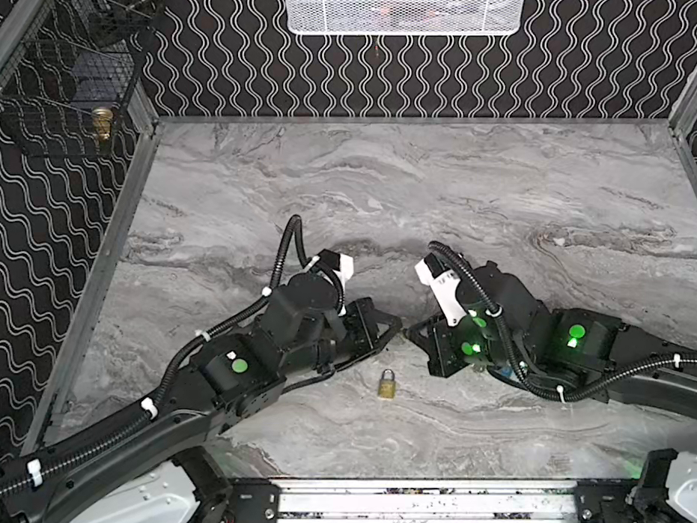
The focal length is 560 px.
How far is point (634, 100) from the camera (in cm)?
122.5
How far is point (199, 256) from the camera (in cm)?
101.2
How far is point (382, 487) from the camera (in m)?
0.79
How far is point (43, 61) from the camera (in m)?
0.90
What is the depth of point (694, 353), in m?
0.51
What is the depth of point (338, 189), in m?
1.11
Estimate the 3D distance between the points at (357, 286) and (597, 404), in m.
0.50
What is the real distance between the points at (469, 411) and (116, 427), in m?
0.53
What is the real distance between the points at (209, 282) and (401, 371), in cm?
36.8
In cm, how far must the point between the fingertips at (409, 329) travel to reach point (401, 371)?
15.2
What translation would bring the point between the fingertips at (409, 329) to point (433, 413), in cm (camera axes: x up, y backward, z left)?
-14.9, -8.0, -4.1
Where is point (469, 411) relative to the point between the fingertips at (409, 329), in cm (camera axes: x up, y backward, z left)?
-14.7, -8.3, -9.5
